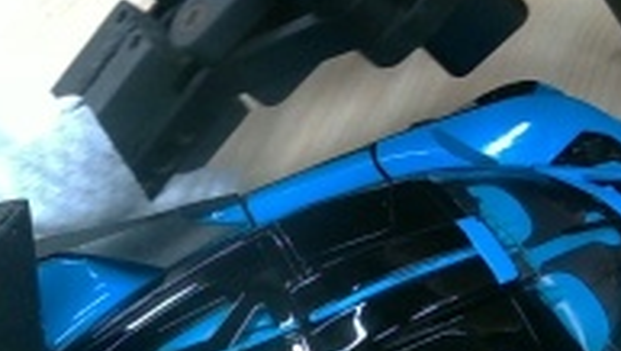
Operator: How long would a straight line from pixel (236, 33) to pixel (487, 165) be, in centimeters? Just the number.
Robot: 4.4
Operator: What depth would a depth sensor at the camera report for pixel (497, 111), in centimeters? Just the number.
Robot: 11.8
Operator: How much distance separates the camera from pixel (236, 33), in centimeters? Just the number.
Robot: 9.6
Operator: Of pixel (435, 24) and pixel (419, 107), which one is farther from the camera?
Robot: pixel (419, 107)
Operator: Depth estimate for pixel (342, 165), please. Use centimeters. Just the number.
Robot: 10.7
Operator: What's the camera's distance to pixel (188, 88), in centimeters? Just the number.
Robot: 10.6
